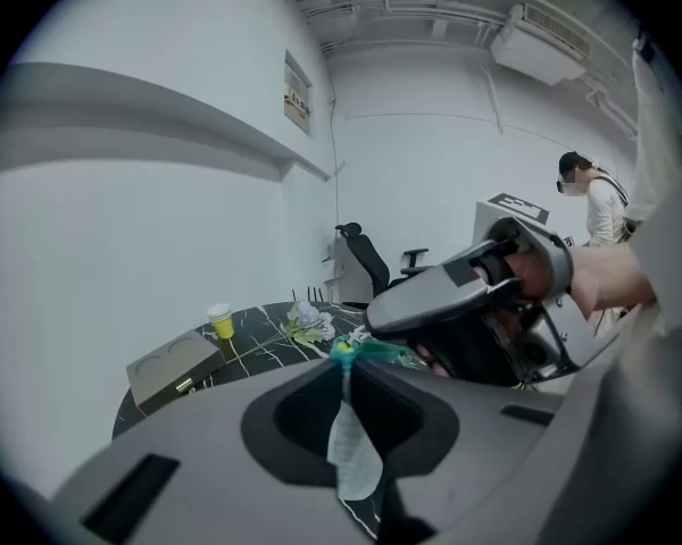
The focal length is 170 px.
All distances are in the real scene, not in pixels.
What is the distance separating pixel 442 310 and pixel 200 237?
767 millimetres

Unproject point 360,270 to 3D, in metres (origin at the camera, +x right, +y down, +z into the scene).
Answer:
(0.218, -0.019, 1.858)

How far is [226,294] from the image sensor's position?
2.238ft

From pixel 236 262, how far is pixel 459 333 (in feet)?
2.848

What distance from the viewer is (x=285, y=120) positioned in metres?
0.754

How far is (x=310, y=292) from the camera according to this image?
124.2 cm

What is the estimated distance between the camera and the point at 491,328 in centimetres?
10.7

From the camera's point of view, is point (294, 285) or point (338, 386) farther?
point (294, 285)

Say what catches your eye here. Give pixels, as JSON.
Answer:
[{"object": "person", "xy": [600, 209]}, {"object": "film", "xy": [351, 446]}]

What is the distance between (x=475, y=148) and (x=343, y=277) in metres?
2.010

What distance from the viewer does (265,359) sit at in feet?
1.317

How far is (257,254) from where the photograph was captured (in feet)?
2.904

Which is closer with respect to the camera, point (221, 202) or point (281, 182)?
point (221, 202)

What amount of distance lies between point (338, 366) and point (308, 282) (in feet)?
4.215

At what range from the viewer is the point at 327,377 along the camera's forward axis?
0.085 m

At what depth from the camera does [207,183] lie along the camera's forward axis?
1.774 ft

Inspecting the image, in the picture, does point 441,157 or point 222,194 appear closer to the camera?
point 222,194

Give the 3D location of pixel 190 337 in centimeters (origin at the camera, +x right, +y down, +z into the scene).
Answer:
(-44.4, 19.2, 39.1)
